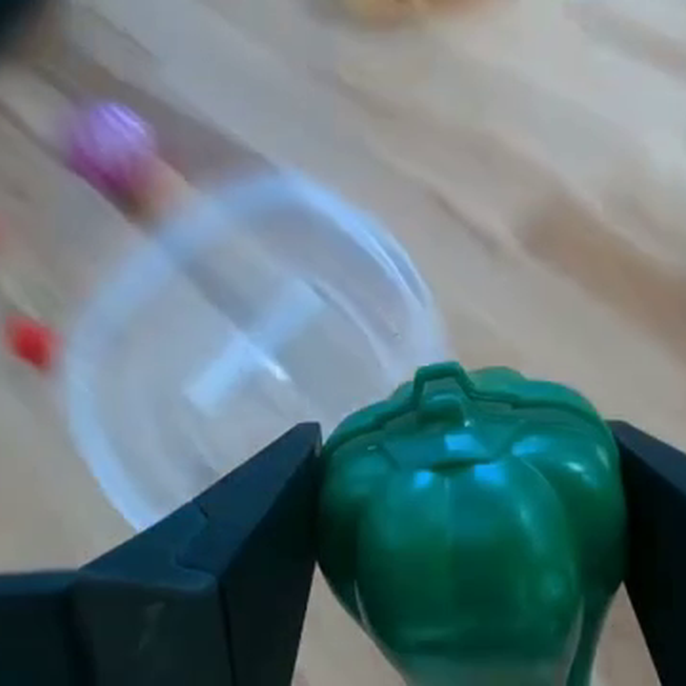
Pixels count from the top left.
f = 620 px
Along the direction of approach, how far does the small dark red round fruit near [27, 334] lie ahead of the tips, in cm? 27.1 cm
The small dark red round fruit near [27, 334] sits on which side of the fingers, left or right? Left
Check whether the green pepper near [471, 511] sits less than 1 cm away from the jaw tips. No
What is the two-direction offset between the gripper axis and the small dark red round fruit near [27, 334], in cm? Left: 25.2 cm / down: 7.3 cm
